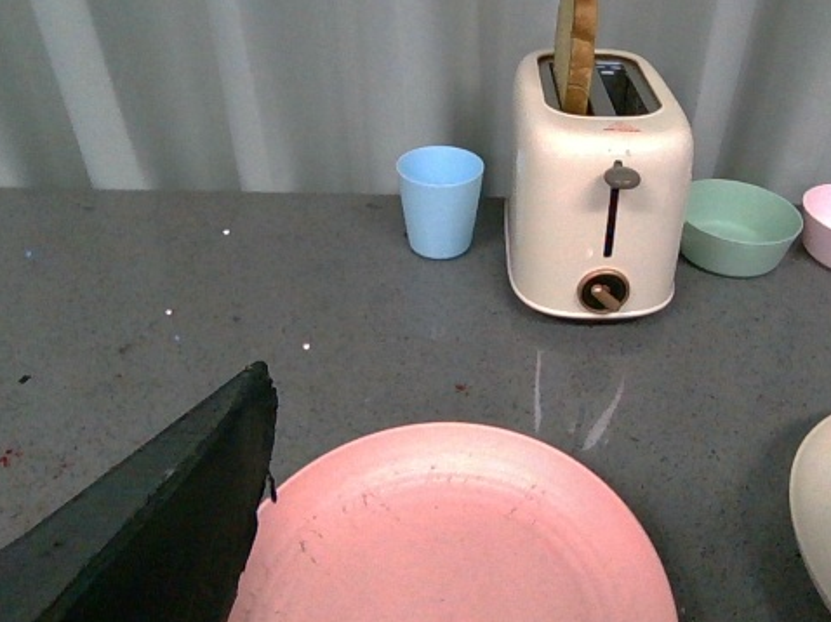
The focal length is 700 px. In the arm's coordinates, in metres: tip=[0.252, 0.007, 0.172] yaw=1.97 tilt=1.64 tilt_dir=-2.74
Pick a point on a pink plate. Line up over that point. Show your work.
Pink plate: at (454, 546)
Going straight down, the gripper lands: below the image
Offset right in the image ~ -0.024 m
Offset up in the image ~ 0.184 m
Image right, in the arm's axes = (cos(yaw), sin(yaw)) = (cos(1.97), sin(1.97)) = (-0.389, 0.921)
Image up, in the arm's axes = (-sin(yaw), cos(yaw)) = (-0.921, -0.389)
Move = offset right * image right + offset up * image up = -0.024 * (-0.389, 0.921) + 0.184 * (-0.921, -0.389) = (-0.160, -0.094) m
Target = tip + move = (0.252, 0.007) + (-0.160, -0.094) = (0.092, -0.087) m
Length of the move = sqrt((-0.160)**2 + (-0.094)**2) = 0.186 m
Lined up already (within 0.02 m)? 0.186 >= 0.02, so no
